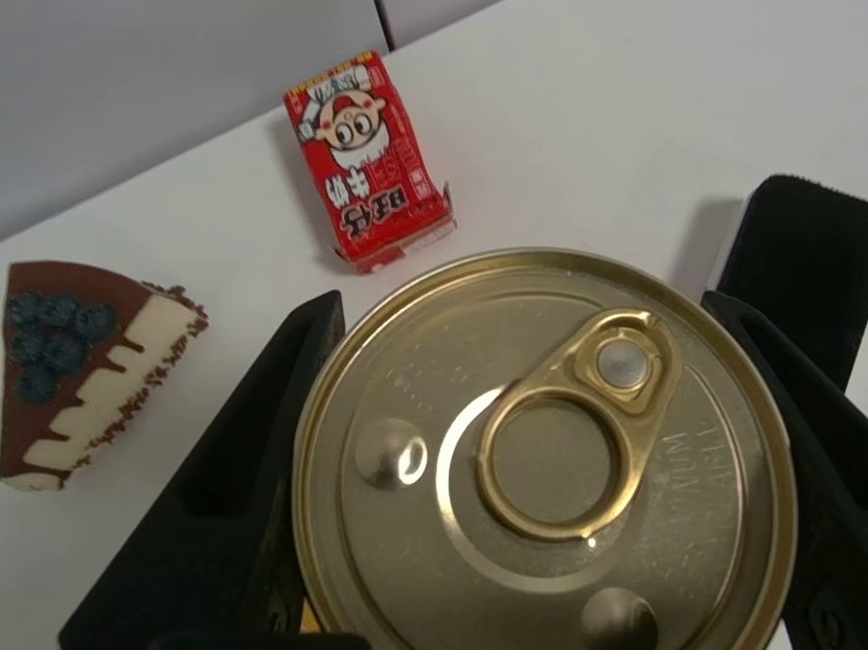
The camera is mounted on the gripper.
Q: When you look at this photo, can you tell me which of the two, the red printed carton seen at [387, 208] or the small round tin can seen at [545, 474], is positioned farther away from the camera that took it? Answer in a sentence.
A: Between the red printed carton seen at [387, 208] and the small round tin can seen at [545, 474], the object deeper in the scene is the red printed carton.
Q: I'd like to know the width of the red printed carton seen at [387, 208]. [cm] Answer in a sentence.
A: Measured across, the red printed carton seen at [387, 208] comes to 4.9 cm.
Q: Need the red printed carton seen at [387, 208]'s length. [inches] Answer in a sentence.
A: The longest measurement of the red printed carton seen at [387, 208] is around 3.7 in.
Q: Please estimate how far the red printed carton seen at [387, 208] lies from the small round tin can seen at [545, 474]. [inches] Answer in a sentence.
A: A straight line from the red printed carton seen at [387, 208] to the small round tin can seen at [545, 474] would be 8.9 in long.
